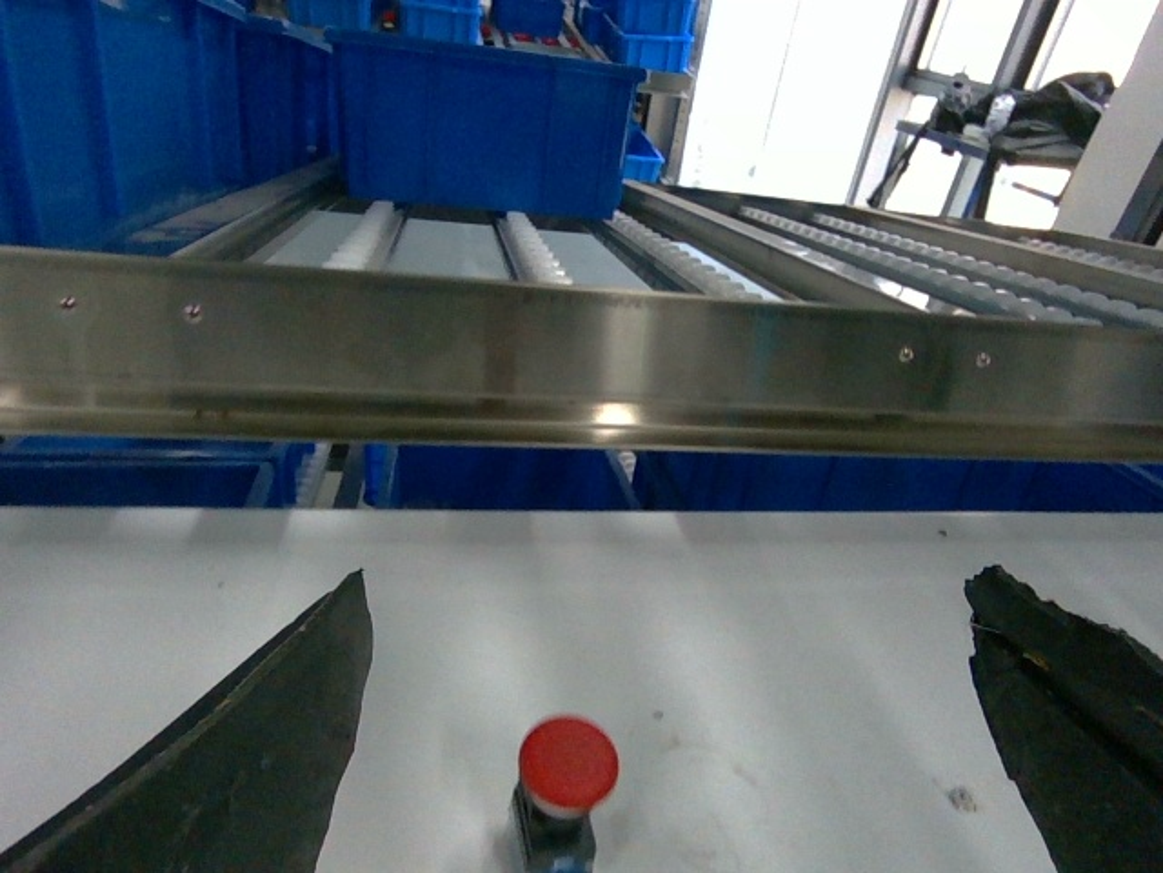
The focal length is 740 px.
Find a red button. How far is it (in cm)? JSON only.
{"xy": [567, 759], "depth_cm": 27.7}
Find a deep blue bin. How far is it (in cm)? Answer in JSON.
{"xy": [438, 140], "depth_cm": 82.5}
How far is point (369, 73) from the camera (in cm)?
78.0
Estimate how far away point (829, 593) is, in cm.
49.2
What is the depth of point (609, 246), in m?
0.87
